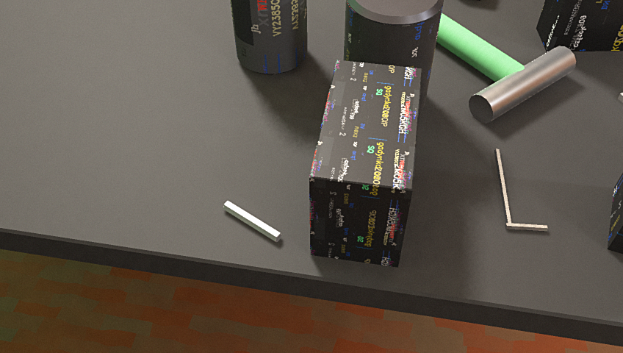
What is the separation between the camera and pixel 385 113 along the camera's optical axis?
0.400 metres

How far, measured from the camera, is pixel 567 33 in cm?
56.4

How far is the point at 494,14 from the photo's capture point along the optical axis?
0.622 meters

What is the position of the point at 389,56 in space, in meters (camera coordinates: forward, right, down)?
(0.454, 0.059, -0.091)

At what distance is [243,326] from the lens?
3.707ft

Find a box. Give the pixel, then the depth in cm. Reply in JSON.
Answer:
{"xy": [365, 163], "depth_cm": 37.1}

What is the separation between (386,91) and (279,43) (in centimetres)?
15.1

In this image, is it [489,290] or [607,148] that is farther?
[607,148]

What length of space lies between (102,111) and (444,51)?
12.79 inches

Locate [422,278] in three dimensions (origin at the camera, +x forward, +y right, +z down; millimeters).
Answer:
(416, 77, 71)

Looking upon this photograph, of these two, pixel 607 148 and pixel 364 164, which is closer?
pixel 364 164

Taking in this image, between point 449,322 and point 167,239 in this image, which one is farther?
point 449,322

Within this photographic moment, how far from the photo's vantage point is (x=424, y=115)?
52.3 cm

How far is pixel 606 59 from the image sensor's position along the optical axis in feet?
1.879

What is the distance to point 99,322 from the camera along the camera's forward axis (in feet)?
3.730

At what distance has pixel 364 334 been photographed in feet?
3.663

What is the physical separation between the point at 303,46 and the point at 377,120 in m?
0.185

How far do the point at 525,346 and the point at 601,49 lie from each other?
2.256ft
